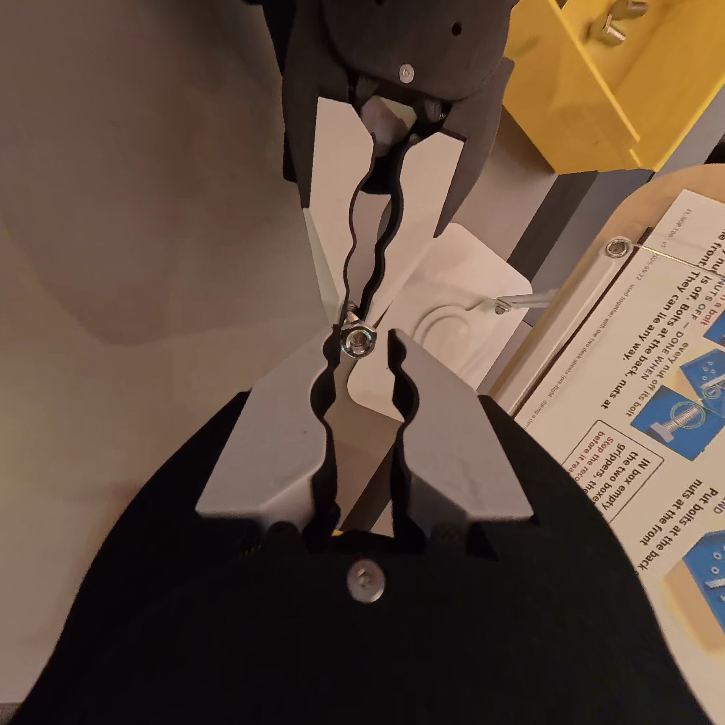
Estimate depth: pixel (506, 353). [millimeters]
419 mm

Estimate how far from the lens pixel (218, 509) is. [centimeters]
6.4 cm

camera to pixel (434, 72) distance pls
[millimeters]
124 mm

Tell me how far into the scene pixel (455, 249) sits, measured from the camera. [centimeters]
34.6 cm

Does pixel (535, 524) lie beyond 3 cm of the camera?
Yes

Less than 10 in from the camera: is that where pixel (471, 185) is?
Yes

